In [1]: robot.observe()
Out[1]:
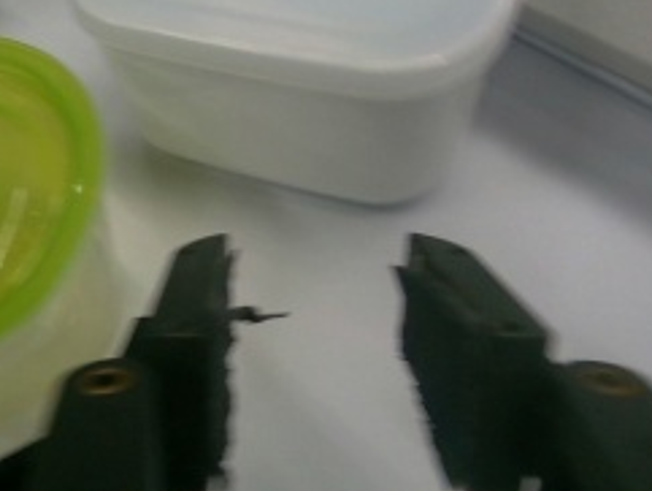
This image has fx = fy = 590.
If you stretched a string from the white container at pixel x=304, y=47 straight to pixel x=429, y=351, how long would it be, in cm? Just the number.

9

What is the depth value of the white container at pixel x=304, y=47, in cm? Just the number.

14

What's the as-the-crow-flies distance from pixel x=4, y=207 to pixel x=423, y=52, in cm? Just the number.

11

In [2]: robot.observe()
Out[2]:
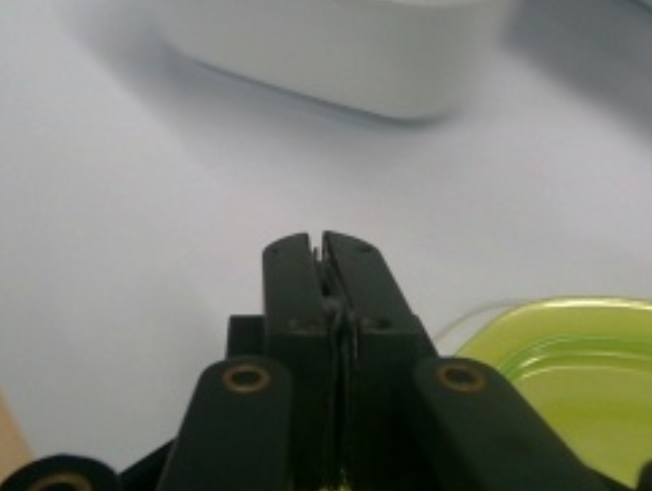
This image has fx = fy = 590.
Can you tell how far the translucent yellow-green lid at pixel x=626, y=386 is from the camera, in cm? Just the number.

14

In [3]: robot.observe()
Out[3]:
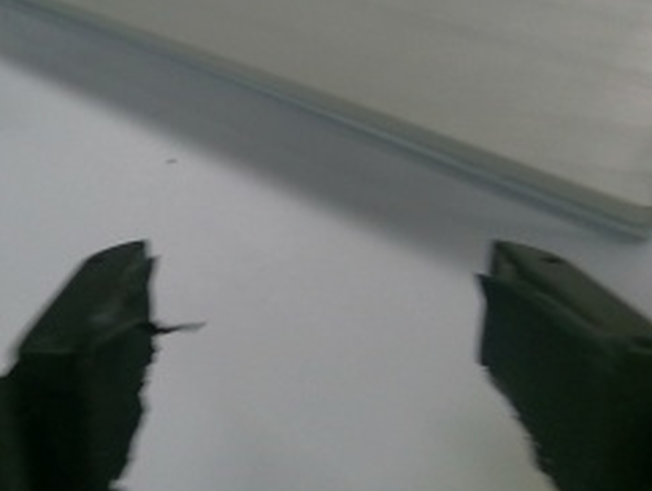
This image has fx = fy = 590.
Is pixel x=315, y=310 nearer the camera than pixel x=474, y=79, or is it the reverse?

pixel x=315, y=310

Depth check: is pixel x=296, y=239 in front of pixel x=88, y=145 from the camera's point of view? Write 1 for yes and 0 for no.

1

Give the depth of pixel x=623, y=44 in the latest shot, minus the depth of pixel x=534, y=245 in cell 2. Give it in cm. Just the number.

8

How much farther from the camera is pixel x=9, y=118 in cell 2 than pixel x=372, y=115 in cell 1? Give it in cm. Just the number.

5

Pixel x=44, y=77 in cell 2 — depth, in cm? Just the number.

21

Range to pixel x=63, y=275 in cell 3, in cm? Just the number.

23

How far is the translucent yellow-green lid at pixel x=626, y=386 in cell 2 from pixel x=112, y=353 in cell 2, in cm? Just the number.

13

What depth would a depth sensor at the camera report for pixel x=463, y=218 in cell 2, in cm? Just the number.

18

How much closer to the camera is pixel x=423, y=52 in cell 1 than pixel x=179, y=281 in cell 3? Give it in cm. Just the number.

8

